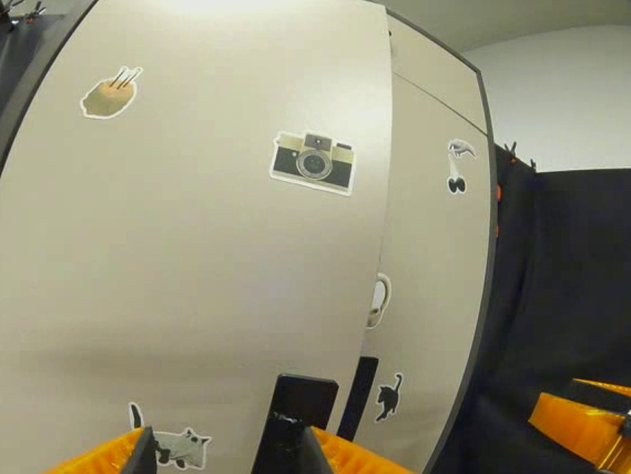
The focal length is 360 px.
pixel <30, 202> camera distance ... 16 centimetres
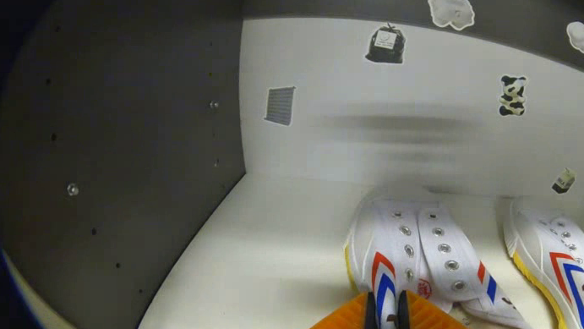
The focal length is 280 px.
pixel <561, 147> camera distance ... 19 centimetres
